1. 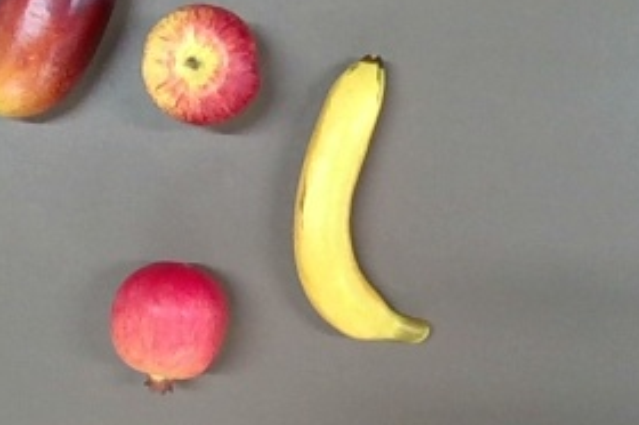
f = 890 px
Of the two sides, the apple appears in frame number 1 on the left.
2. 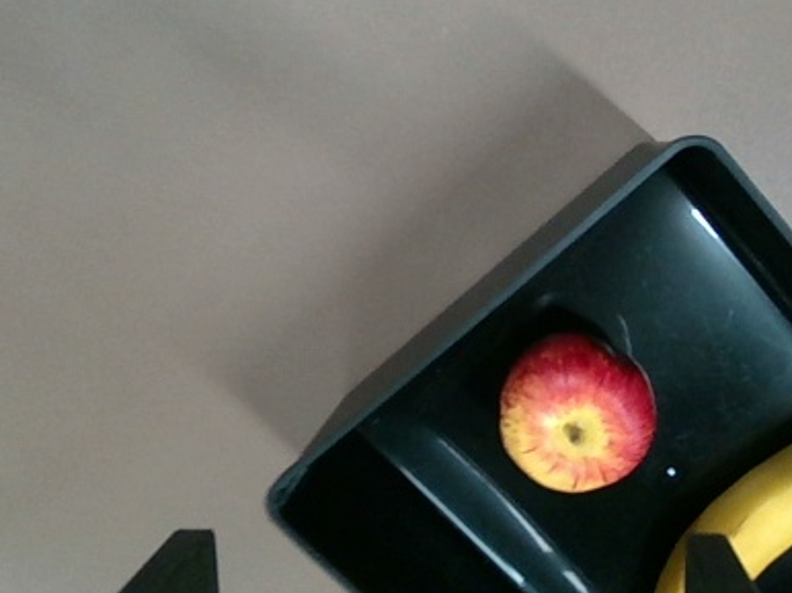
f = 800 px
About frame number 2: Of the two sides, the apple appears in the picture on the right.
